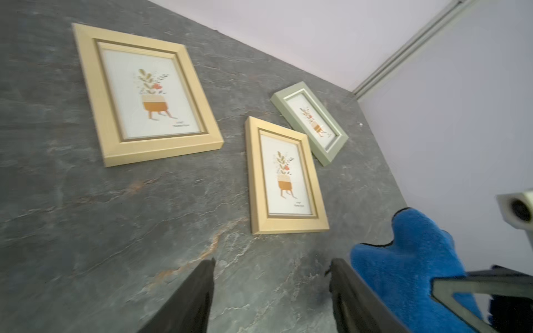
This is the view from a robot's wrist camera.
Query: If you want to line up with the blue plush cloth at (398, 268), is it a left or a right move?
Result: Right
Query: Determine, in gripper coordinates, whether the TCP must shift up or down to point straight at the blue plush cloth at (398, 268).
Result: Down
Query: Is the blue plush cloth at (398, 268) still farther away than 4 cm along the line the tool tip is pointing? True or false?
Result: True
